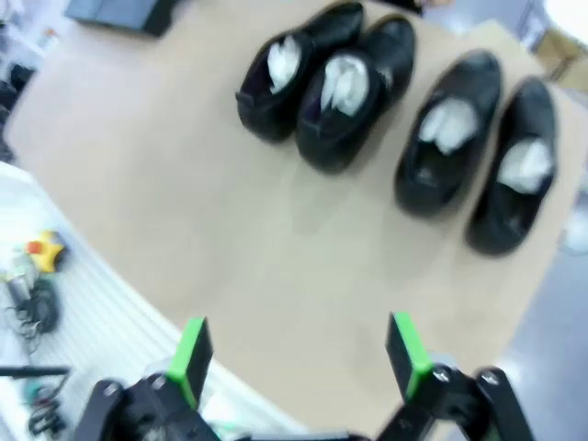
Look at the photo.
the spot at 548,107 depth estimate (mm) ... 319
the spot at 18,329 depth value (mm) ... 675
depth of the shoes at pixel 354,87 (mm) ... 348
